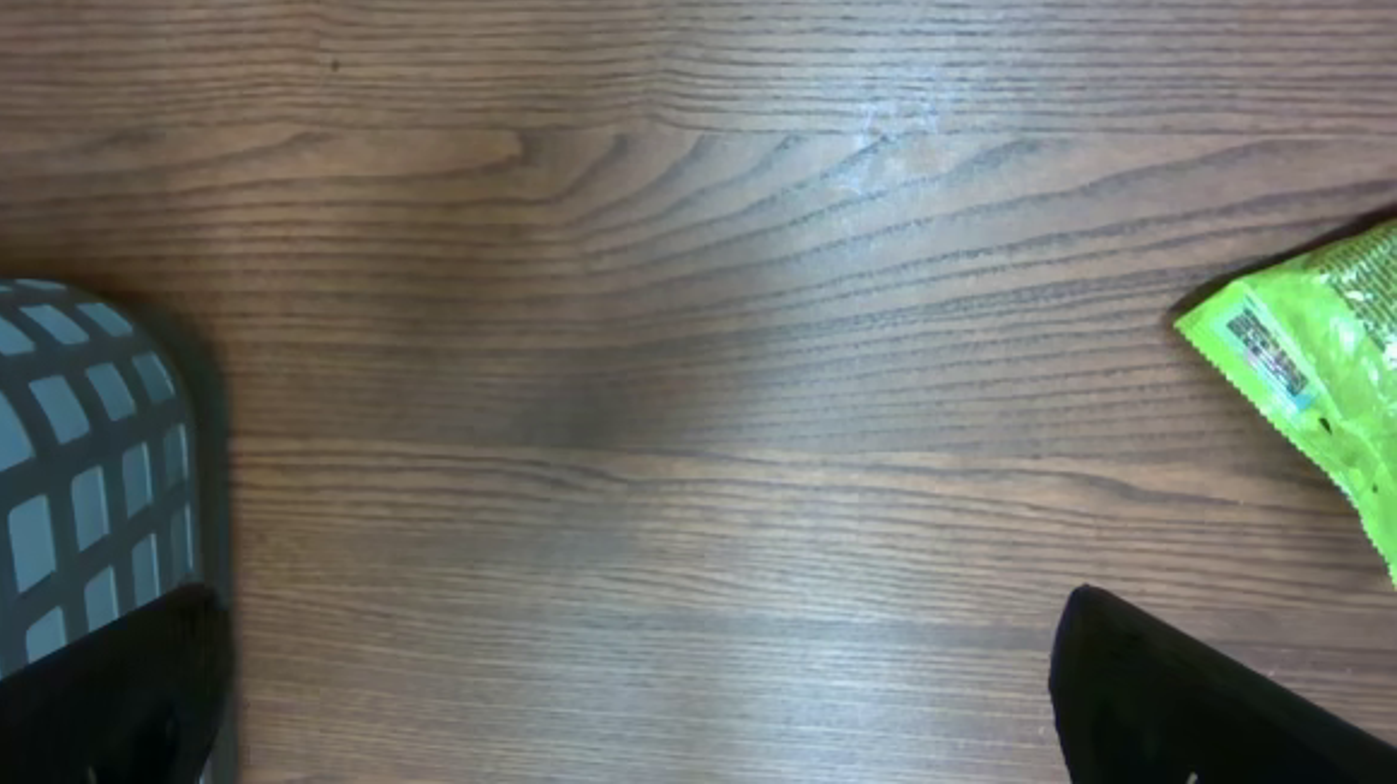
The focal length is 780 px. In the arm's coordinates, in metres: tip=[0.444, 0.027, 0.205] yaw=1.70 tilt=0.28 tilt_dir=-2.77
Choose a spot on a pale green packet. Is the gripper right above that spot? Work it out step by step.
Pale green packet: at (1292, 328)
Where the gripper would land: (665, 342)
Offset right in the picture ≈ 0.209 m
Offset up in the picture ≈ 0.013 m
Picture right, in the arm's axes = (cos(yaw), sin(yaw)) = (cos(1.70), sin(1.70)) = (-0.129, 0.992)
Picture up, in the arm's axes = (-sin(yaw), cos(yaw)) = (-0.992, -0.129)
Move = offset right × picture right + offset up × picture up = 0.209 × (-0.129, 0.992) + 0.013 × (-0.992, -0.129) = (-0.040, 0.206) m
Goal = tip + move = (0.444, 0.027) + (-0.040, 0.206) = (0.404, 0.233) m
Length of the move = √((-0.040)² + 0.206²) = 0.210 m
Lined up (within 0.02 m)? 0.210 ≥ 0.02, so no
